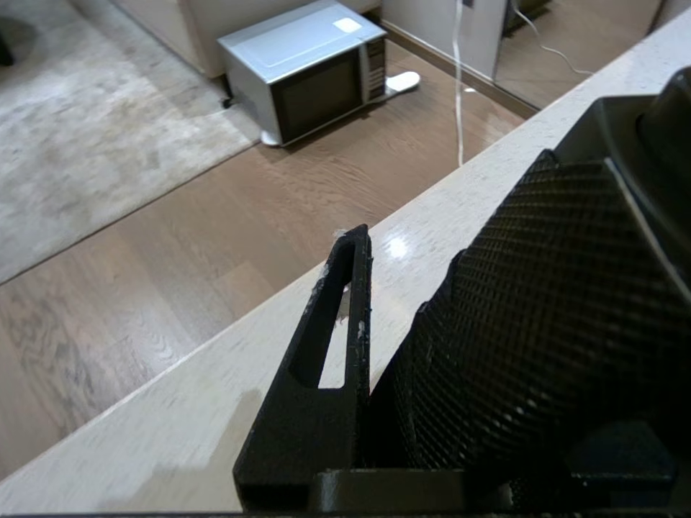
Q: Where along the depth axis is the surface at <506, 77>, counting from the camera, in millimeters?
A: 1606
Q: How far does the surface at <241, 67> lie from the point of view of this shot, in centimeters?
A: 143.3
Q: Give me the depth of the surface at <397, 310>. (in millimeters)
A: 345
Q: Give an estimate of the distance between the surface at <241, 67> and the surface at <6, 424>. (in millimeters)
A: 1110
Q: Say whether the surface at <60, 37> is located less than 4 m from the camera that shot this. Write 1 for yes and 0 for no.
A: 1
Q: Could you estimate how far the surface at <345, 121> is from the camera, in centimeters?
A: 160.0
